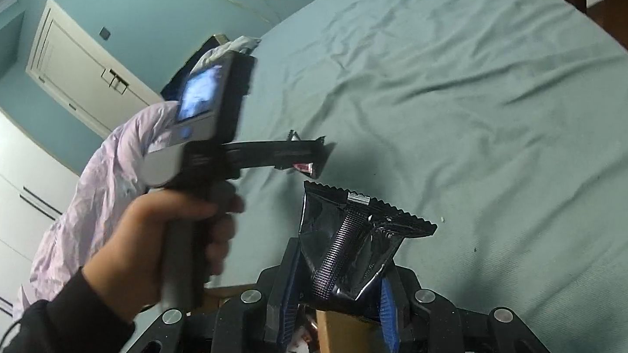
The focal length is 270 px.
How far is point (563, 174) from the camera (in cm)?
17.8
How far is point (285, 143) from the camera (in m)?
0.212
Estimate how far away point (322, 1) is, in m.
0.702
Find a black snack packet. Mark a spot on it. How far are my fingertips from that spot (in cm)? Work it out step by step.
Where the fingertips would meet: at (339, 252), depth ≈ 12.9 cm
Black snack packet: at (352, 235), depth ≈ 10.2 cm
Forward = object depth - fingertip depth = 10.2 - 12.9 = -2.7 cm
Right of the fingertips ≈ 0.5 cm
Down from the fingertips ≈ -1.5 cm
Straight-line distance = sqrt(forward^2 + right^2 + down^2) = sqrt((-2.7)^2 + 0.5^2 + (-1.5)^2) = 3.1 cm
